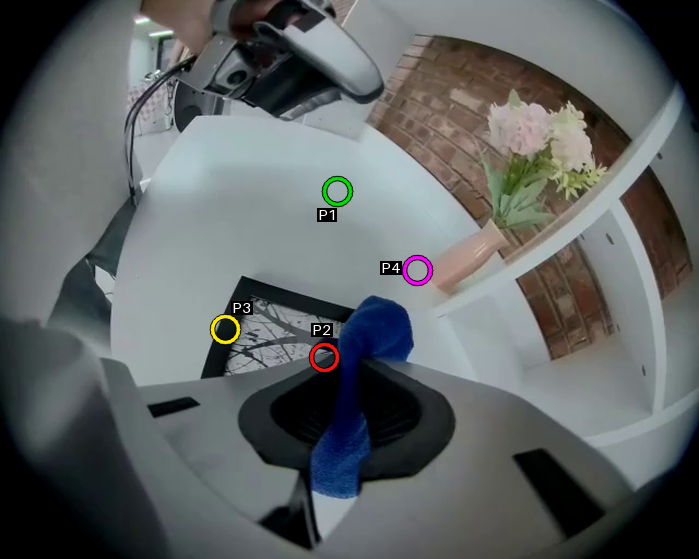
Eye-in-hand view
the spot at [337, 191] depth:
28.6 cm
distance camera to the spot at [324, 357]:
9.9 cm
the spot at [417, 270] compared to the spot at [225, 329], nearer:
the spot at [225, 329]
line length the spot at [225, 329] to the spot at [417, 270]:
26.5 cm
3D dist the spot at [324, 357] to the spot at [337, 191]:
28.1 cm
